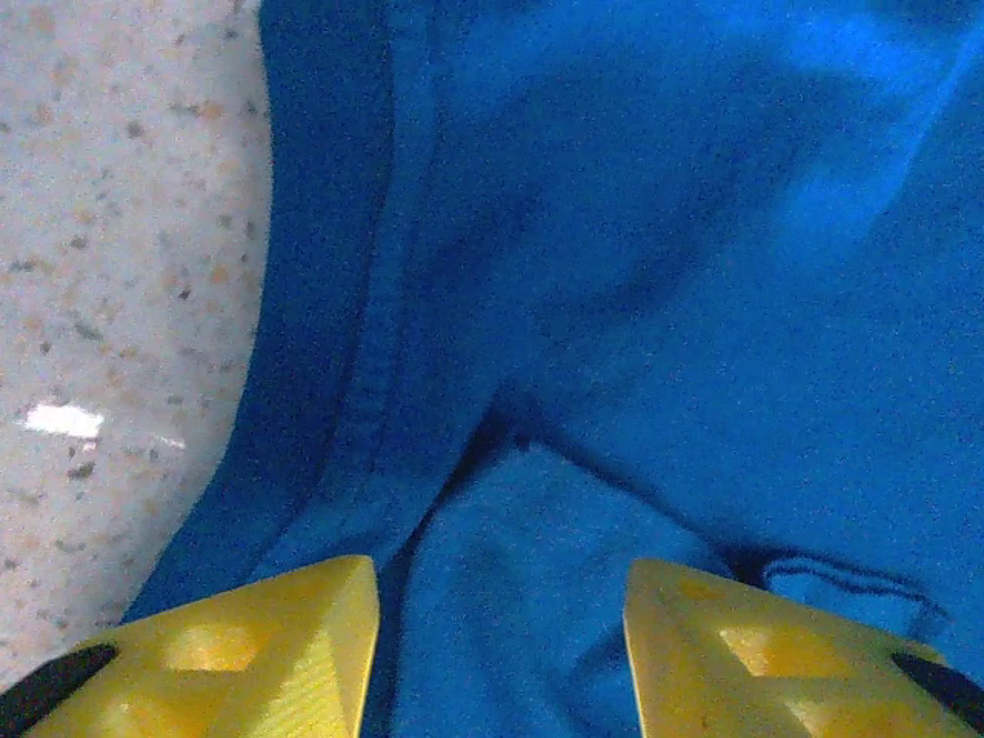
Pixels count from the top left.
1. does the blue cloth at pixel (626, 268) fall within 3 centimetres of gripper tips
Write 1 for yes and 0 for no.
0
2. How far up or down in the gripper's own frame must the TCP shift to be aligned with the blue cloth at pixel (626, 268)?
up by 3.9 centimetres
